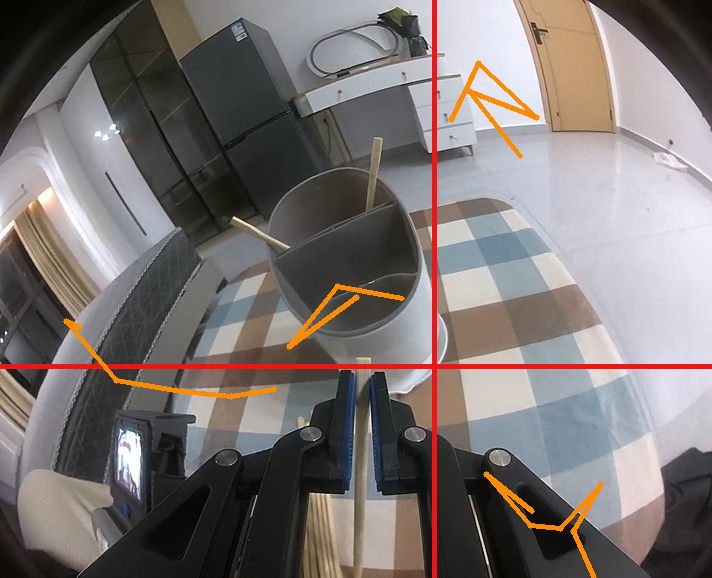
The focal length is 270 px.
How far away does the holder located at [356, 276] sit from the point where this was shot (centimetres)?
22.8
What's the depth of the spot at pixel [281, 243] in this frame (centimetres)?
20.6
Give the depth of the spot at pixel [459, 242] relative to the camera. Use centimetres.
37.0
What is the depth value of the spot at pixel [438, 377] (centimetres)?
24.6
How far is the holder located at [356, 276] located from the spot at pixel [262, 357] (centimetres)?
20.0
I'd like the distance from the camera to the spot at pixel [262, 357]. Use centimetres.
34.9
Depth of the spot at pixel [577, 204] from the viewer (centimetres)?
84.6
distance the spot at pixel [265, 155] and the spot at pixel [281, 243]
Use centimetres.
158.0
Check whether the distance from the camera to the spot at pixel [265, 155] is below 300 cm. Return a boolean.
True
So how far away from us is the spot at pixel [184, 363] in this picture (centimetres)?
91.6
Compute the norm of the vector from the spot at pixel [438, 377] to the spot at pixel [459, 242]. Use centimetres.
21.2
